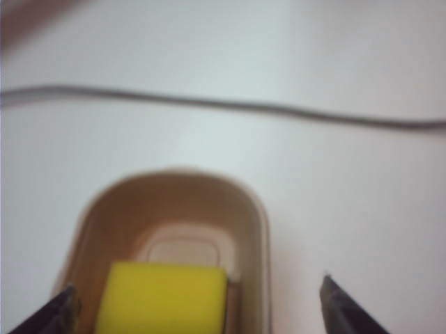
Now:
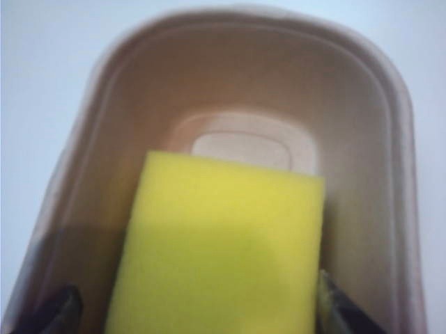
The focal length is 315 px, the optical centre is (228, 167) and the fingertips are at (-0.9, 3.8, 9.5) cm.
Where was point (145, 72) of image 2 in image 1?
[114, 211]
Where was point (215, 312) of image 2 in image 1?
out of view
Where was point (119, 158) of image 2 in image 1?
[98, 269]
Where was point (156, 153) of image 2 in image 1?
[118, 263]
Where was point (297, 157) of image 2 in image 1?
[222, 252]
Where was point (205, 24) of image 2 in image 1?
[150, 180]
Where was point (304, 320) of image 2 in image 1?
out of view
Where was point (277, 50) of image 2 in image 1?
[195, 190]
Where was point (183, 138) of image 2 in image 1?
[143, 246]
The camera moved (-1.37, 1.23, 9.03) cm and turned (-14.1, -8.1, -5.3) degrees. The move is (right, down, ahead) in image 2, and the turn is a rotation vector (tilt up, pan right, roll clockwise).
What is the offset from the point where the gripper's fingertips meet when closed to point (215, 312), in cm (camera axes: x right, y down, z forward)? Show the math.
Match in image 1: out of view, so can't triangulate
Depth ≈ 9.9 cm
Right of the camera = (x − centre x) × depth ÷ focal length = (215 − 228) × 9.9 ÷ 315 = -0.4 cm
Down from the camera = (y − centre y) × depth ÷ focal length = (312 − 167) × 9.9 ÷ 315 = 4.6 cm
Offset = (right, down, depth) − fingertips = (-0.4, 4.6, 9.9) − (-0.9, 3.8, 9.5) = (0.5, 0.8, 0.4) cm
Between the fingers? yes
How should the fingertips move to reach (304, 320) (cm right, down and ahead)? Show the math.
Match in image 1: out of view, so can't triangulate
Depth ≈ 9.6 cm
Right of the camera = (x − centre x) × depth ÷ focal length = (304 − 228) × 9.6 ÷ 315 = 2.3 cm
Down from the camera = (y − centre y) × depth ÷ focal length = (320 − 167) × 9.6 ÷ 315 = 4.7 cm
Offset = (right, down, depth) − fingertips = (2.3, 4.7, 9.6) − (-0.9, 3.8, 9.5) = (3.2, 0.9, 0.1) cm
Between the fingers? maybe
